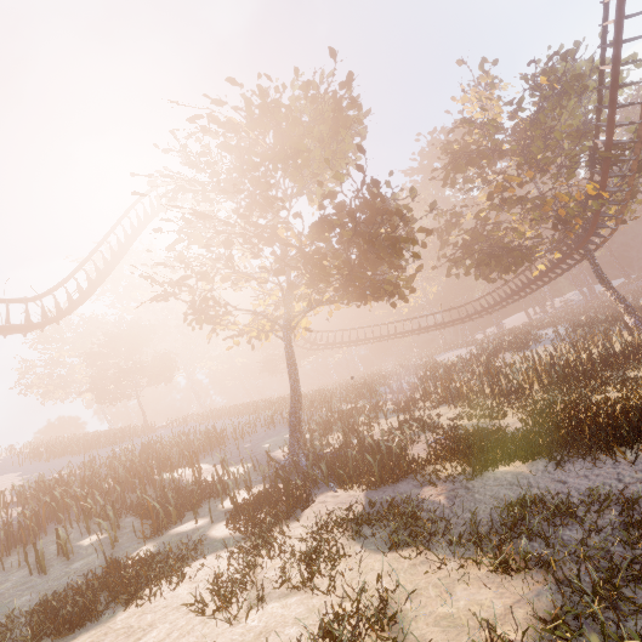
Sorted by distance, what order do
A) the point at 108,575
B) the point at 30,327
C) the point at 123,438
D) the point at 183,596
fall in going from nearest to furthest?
the point at 183,596 → the point at 108,575 → the point at 30,327 → the point at 123,438

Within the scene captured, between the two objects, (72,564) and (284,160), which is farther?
(284,160)

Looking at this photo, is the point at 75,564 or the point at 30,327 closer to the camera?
the point at 75,564

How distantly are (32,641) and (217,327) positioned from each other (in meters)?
11.5

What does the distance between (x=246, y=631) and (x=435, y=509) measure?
4338 millimetres

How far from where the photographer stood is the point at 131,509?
14366mm

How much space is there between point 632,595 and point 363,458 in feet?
30.8

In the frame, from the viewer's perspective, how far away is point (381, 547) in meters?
7.10

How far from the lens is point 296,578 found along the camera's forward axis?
7.00 m

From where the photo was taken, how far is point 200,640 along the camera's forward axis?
5999mm

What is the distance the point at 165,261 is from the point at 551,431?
1408 cm

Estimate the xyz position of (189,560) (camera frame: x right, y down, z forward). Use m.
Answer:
(-3.10, 5.70, 9.13)

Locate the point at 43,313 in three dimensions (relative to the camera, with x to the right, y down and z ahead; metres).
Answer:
(-14.71, -0.32, 21.40)

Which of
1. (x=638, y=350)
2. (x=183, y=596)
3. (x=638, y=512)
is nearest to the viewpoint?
(x=638, y=512)

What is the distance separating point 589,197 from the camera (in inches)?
912

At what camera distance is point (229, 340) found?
6753 centimetres

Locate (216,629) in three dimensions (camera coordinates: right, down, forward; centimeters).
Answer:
(-169, 502, 616)

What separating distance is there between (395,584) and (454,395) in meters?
14.6

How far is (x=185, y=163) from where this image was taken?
15.6 m

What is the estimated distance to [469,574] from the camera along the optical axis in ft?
18.2

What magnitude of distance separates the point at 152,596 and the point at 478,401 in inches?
620

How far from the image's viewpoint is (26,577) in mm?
10523

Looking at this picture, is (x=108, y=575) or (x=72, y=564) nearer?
(x=108, y=575)
